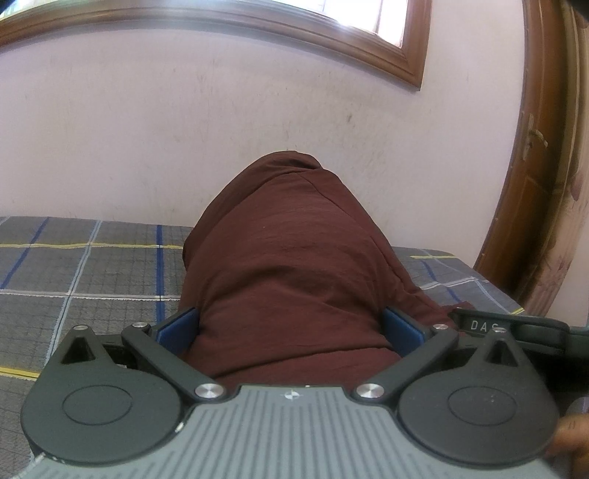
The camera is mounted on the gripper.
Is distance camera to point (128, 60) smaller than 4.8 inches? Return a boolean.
False

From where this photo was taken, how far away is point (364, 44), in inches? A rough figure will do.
It's 15 inches away.

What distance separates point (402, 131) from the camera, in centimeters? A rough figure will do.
Its depth is about 47 centimeters.

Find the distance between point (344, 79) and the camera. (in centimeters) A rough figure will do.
I'd estimate 39 centimeters.

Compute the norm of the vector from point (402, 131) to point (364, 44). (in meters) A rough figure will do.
Close to 0.18 meters.

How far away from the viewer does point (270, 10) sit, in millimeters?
Roughly 306 millimeters.

